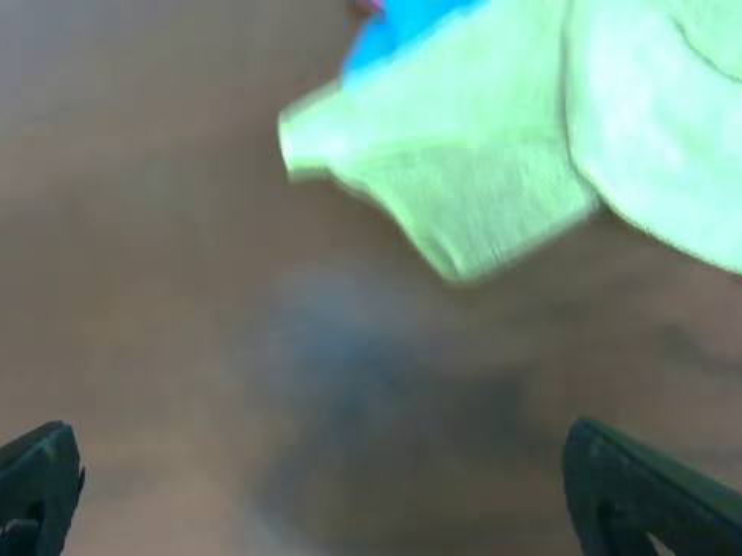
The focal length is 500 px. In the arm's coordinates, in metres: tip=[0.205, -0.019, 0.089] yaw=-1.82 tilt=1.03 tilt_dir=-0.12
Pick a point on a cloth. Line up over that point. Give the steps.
Cloth: pixel (484, 139)
Spot straight below the gripper: (372, 528)
Offset right in the picture ≈ 0.065 m
Offset up in the picture ≈ 0.162 m
Picture right, in the arm's axes = (cos(yaw), sin(yaw)) = (cos(-1.82), sin(-1.82)) = (-0.247, -0.969)
Picture up, in the arm's axes = (-sin(yaw), cos(yaw)) = (0.969, -0.247)
Move = offset right * picture right + offset up * picture up = 0.065 * (-0.247, -0.969) + 0.162 * (0.969, -0.247) = (0.141, -0.103) m
Goal = tip + move = (0.205, -0.019) + (0.141, -0.103) = (0.346, -0.122) m
Distance to move = sqrt(0.141^2 + (-0.103)^2) = 0.175 m
Already lined up (within 0.02 m)? 0.175 >= 0.02, so no
